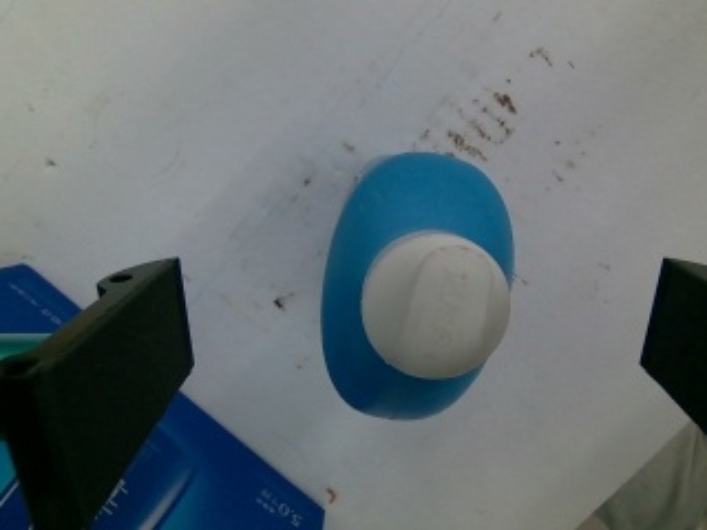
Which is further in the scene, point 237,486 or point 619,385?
point 619,385

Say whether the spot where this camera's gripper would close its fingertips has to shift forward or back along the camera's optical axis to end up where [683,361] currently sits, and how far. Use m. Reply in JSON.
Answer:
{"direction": "back", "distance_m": 0.024}

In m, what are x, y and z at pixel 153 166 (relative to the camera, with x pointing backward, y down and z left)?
(-0.285, -0.058, 0.116)

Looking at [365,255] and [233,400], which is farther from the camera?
[233,400]

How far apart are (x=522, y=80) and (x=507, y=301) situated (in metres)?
0.219

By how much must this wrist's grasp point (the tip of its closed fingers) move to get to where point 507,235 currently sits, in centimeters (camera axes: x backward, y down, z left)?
(-1.8, -1.0, -2.7)

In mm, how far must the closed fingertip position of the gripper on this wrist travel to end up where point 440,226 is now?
14

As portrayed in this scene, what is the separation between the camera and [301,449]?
31.5 cm

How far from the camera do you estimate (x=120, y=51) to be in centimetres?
27.4

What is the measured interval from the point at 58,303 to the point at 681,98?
38.7cm

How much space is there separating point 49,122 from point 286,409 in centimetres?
22.1

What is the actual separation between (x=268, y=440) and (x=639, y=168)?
288 millimetres

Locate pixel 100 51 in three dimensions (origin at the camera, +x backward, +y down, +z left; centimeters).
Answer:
(-27.4, -12.0, 14.2)

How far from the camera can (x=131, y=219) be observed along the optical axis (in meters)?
0.290

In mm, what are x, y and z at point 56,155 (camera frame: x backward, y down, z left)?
(-284, -64, 172)

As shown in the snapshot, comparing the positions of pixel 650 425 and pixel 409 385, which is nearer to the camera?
pixel 409 385

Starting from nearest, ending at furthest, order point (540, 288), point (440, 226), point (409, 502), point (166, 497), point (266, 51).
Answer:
1. point (440, 226)
2. point (166, 497)
3. point (266, 51)
4. point (540, 288)
5. point (409, 502)

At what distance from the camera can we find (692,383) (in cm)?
8.5

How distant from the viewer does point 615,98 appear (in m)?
0.274

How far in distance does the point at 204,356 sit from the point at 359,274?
8.50 inches

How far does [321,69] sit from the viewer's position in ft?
0.899

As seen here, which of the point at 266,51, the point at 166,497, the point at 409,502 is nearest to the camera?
the point at 166,497

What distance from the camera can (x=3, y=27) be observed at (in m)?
0.272

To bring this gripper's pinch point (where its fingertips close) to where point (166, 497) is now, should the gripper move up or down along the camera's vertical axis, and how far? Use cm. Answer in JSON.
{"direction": "down", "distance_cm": 11.5}

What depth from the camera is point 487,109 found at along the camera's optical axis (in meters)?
0.276

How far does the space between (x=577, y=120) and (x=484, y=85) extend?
0.059 meters

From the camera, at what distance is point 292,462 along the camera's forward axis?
31.7 cm
